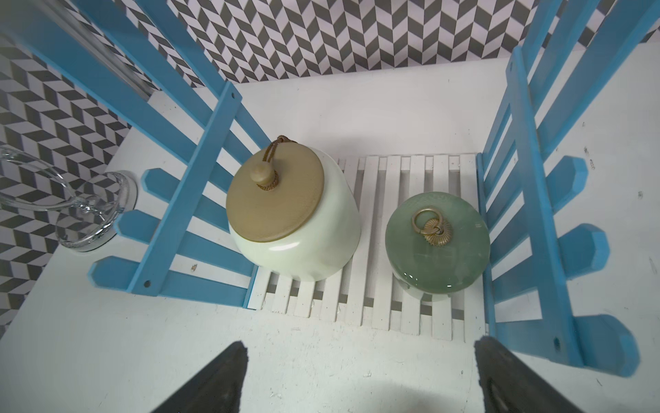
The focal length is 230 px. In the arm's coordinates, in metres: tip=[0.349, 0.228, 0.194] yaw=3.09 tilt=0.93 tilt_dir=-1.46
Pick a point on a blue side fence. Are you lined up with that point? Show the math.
Blue side fence: at (528, 200)
Where the gripper would land, going straight down: (382, 339)
Gap right in the image ≈ 0.112 m
Gap up in the image ≈ 0.083 m
Image right, in the arm's axes = (cos(yaw), sin(yaw)) = (cos(3.09), sin(3.09)) = (-0.999, 0.052)
Image up, in the arm's axes = (-sin(yaw), cos(yaw)) = (-0.052, -0.999)
Move = gap right × image right + gap up × image up = 0.112 × (-0.999, 0.052) + 0.083 × (-0.052, -0.999) = (-0.116, -0.077) m
New position = tip + move = (0.349, 0.228) + (-0.116, -0.077) = (0.233, 0.151) m
Length of the move = √((-0.116)² + (-0.077)²) = 0.139 m
Lined up (within 0.02 m)? 0.139 ≥ 0.02, so no
